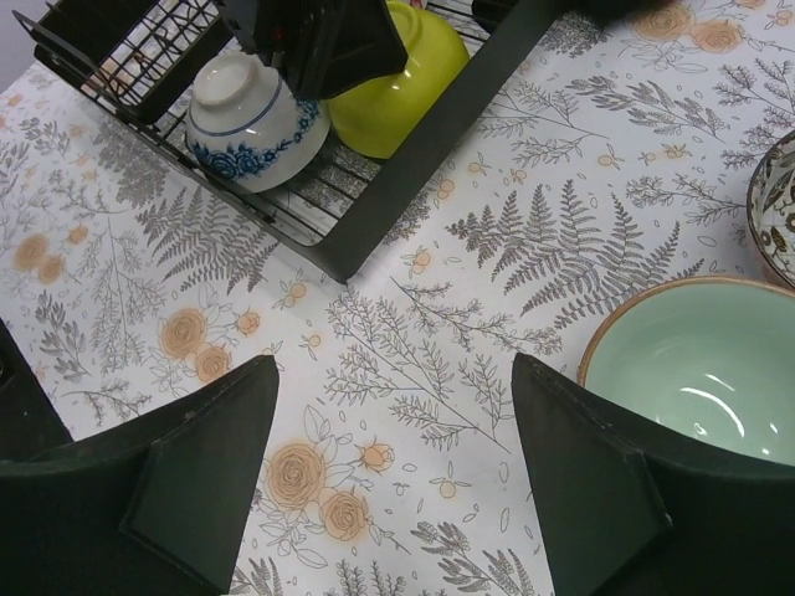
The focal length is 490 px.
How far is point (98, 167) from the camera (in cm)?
47.5
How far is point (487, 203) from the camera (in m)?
0.338
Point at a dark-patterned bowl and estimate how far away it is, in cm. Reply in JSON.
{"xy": [772, 193], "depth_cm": 25.8}
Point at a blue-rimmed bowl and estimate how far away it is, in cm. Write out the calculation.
Pixel: (252, 133)
Opposite edges: (194, 88), (307, 163)
Span in the image = sqrt((307 - 194)^2 + (163 - 88)^2) = 136 px
Physical span ≈ 9.2 cm
Distance from the camera = focal length * physical span / span in the image = 490 * 9.2 / 136 = 33.1 cm
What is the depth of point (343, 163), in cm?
38.6
